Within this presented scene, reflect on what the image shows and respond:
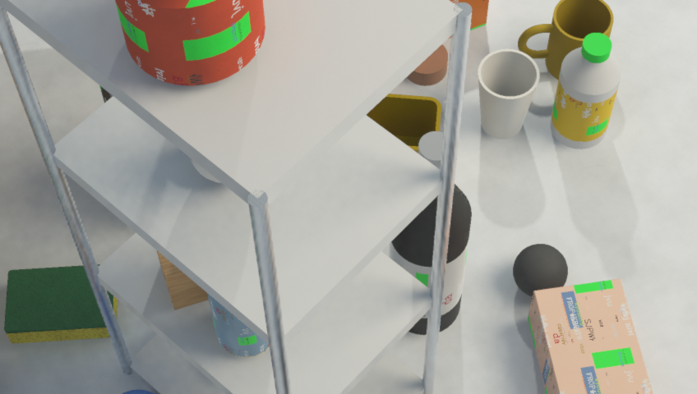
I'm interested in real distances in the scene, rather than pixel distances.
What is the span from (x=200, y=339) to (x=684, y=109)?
2.198 ft

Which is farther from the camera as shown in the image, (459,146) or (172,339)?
(459,146)

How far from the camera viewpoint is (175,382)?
1.391 m

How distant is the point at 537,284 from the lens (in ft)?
4.633

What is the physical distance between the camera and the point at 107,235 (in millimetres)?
1498

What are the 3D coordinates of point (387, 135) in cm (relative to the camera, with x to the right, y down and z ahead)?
(3.0, -4.8, 106.4)

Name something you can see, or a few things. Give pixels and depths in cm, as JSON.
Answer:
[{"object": "ball", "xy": [539, 268], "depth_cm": 140.9}, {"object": "sponge", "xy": [53, 305], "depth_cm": 142.0}]

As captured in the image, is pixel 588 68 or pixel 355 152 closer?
pixel 355 152

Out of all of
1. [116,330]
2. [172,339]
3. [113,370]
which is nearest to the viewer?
[172,339]

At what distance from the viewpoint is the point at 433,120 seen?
1518mm

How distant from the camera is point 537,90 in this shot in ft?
5.211

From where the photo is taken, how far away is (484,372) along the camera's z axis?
1411mm

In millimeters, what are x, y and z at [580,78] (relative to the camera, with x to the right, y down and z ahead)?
(243, -124, 1453)

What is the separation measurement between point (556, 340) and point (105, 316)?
43.5 centimetres

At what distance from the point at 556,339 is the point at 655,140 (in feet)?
1.024

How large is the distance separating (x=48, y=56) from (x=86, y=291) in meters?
0.336

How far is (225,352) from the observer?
1190 millimetres

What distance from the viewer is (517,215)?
150.4 centimetres
